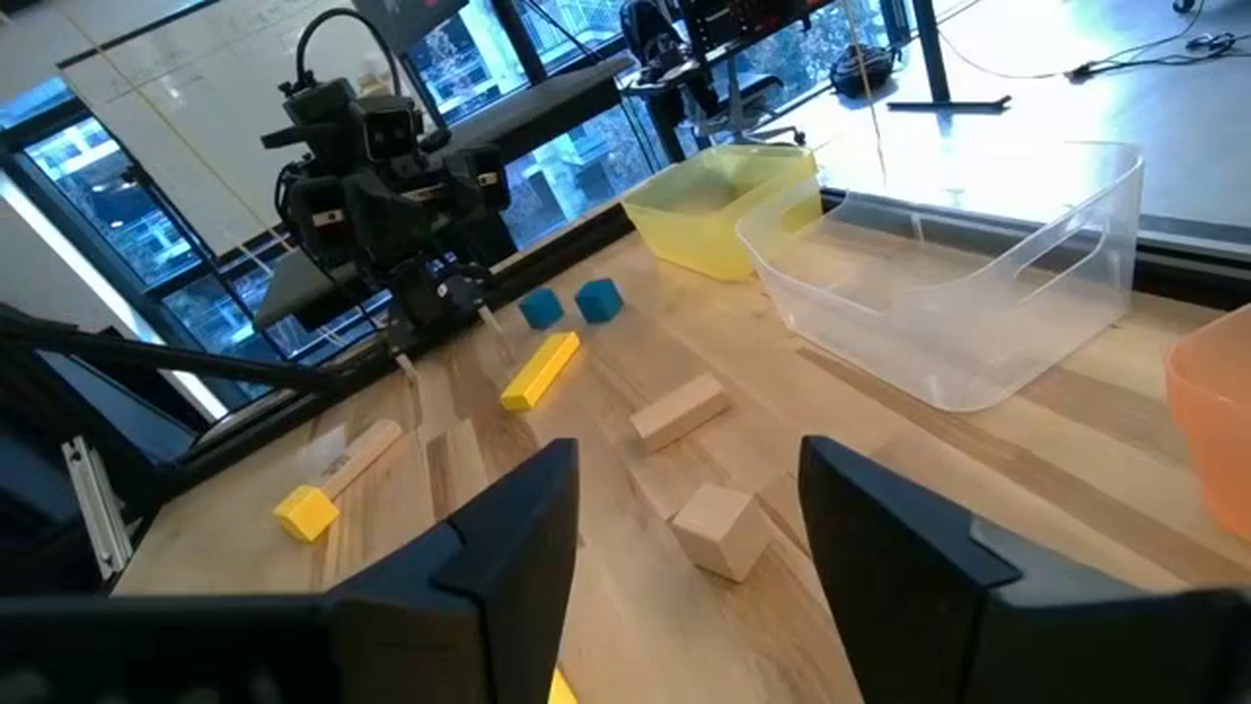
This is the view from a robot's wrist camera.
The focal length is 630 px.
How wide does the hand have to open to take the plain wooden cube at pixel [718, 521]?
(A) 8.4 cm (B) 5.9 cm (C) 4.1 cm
C
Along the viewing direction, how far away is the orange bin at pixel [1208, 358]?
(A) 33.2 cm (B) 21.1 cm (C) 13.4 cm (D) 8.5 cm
B
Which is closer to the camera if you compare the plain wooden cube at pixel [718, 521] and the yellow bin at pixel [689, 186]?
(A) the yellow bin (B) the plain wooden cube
B
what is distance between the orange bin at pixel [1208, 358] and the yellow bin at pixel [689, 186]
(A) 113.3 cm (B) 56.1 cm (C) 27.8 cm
B
